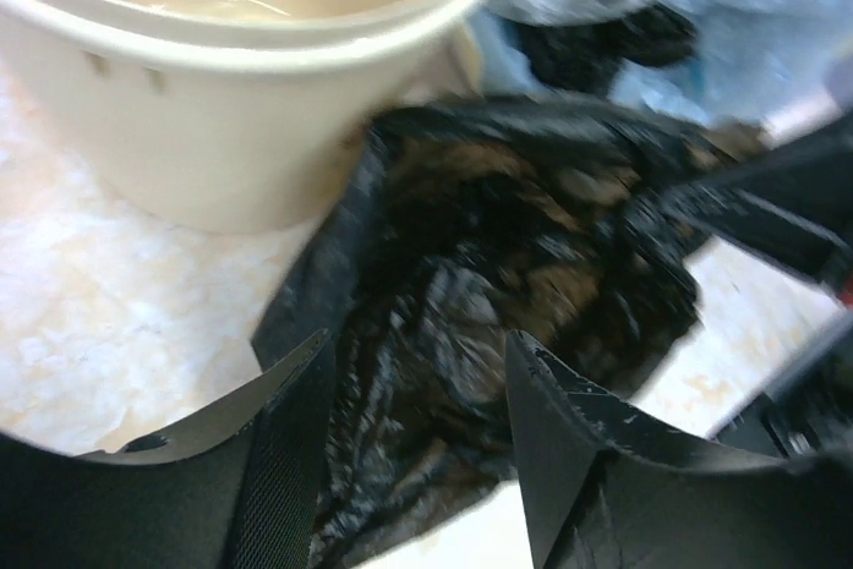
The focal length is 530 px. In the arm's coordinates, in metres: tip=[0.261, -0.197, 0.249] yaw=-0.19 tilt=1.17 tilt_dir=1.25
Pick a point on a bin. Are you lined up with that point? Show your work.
Bin: pixel (223, 116)
Going straight down, the gripper lands at: (321, 395)
Error right in the image ≈ -0.063 m
Error up in the image ≈ 0.084 m
Image right, in the arm's axes = (cos(yaw), sin(yaw)) = (cos(-0.19), sin(-0.19)) = (0.982, -0.189)
Image up, in the arm's axes = (-sin(yaw), cos(yaw)) = (0.189, 0.982)
Move = error right × image right + error up × image up = -0.063 × (0.982, -0.189) + 0.084 × (0.189, 0.982) = (-0.046, 0.094) m
New position = tip + move = (0.261, -0.197) + (-0.046, 0.094) = (0.215, -0.103) m
Distance to move = √((-0.046)² + 0.094²) = 0.105 m
Lined up (within 0.02 m)? 0.105 ≥ 0.02, so no
